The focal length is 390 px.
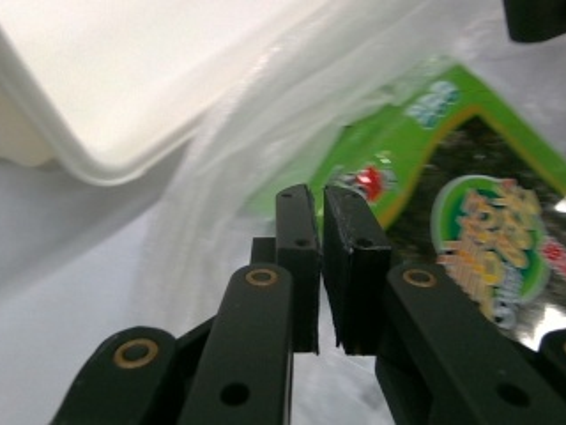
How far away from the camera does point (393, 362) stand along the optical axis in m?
0.072

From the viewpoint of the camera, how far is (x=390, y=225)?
13.5 cm

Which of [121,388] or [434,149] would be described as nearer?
[121,388]

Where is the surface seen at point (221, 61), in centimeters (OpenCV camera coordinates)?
(-2.6, -6.5, 16.3)

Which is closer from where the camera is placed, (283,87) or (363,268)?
(363,268)

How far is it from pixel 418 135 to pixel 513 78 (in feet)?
0.295

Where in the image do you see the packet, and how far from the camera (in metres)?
[489, 232], 0.146 metres

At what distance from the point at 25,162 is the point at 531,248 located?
0.189 metres

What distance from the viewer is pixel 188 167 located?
14.5cm

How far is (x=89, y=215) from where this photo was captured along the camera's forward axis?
5.23 inches

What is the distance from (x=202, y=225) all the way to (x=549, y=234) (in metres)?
0.136

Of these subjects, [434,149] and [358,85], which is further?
[358,85]

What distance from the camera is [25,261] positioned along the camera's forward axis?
0.407 feet

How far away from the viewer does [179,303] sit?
5.13 inches

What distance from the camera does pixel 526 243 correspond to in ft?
0.489

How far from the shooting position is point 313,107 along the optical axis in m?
0.165

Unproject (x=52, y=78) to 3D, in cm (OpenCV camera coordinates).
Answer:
(-8.8, -5.1, 14.4)

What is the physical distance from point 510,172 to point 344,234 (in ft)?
0.372
